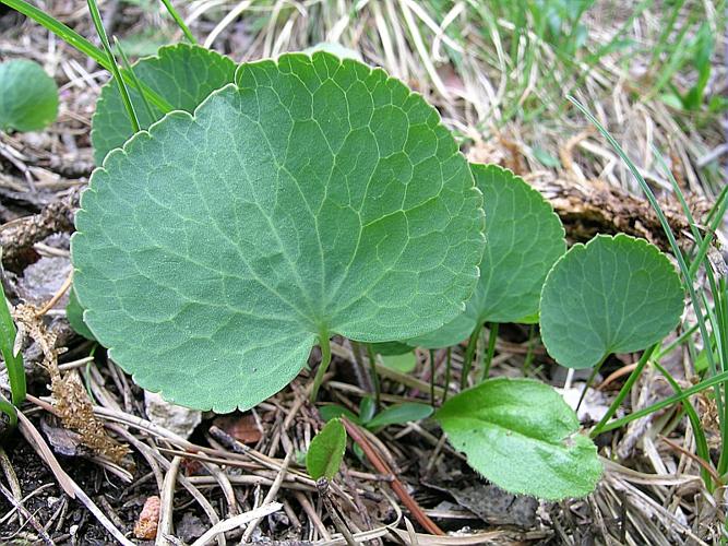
Estimate how far the large green leaf at (275, 229) lies from the point at (243, 281) in the physical scene. In millimeters, please. Roughly is fine.

9 millimetres

Estimate how far the small stone at (171, 415) lies from the reddish stem at (394, 478) in the physical scene.
A) 156 millimetres
B) 77 millimetres
C) 38 millimetres

C

Estimate how far the point at (235, 246) lies from the point at (245, 218) in the physical scene. In millimeters, please. Roughly is fine.

4 millimetres

Let me know the depth of the small stone at (171, 415).
A) 92 millimetres
B) 283 millimetres
C) 496 millimetres
D) 161 millimetres

D

What's the depth of the large green leaf at (275, 229) in this frame?
A) 295 millimetres
B) 203 millimetres
C) 140 millimetres

C

Camera-to-reddish stem at (394, 478) range?
A) 89 millimetres
B) 159 millimetres

B

which is deeper the point at (245, 218) or the point at (556, 236)
A) the point at (245, 218)
B) the point at (556, 236)

B

Range to the point at (243, 281)?
A) 90 millimetres
B) 141 millimetres

B

